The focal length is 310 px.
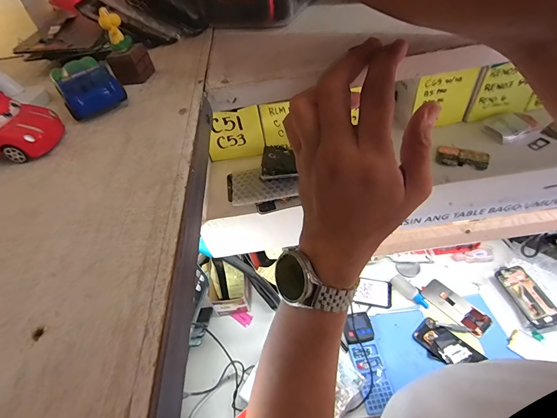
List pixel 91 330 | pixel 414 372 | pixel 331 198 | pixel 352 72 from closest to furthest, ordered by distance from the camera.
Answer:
pixel 91 330 < pixel 352 72 < pixel 331 198 < pixel 414 372

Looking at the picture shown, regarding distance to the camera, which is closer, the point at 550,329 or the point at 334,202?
the point at 334,202

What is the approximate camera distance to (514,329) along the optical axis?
79.0 cm

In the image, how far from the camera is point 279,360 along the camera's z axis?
0.29m

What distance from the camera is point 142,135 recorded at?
0.20m

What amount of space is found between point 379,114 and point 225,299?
780 millimetres

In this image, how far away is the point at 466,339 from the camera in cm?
77.9

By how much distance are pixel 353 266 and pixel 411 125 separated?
0.388 feet

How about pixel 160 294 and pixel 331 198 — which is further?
pixel 331 198

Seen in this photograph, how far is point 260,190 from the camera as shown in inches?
17.68

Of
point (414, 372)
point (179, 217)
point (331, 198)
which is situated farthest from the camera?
point (414, 372)

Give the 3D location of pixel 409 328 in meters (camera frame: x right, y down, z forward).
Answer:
(0.337, 0.306, 0.810)

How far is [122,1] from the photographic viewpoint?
0.29 metres

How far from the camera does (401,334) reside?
0.80 meters

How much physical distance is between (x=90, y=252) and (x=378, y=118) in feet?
0.59

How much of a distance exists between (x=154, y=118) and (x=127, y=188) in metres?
0.07

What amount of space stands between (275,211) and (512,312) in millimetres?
749

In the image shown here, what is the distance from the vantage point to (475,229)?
504 millimetres

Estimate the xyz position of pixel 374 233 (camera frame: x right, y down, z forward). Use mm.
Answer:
(74, 19, 243)

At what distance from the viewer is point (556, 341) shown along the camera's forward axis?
76.5 cm

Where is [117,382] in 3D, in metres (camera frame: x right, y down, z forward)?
(-0.052, 0.056, 0.099)

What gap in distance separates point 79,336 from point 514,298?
39.43 inches

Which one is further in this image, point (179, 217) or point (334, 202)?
point (334, 202)
